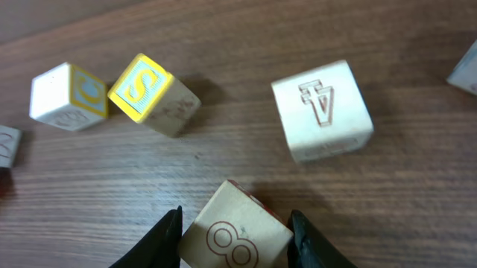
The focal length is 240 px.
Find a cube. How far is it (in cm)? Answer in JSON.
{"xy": [326, 123], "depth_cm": 9.0}
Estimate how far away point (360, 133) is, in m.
0.09
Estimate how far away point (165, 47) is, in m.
0.17
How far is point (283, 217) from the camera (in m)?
0.11
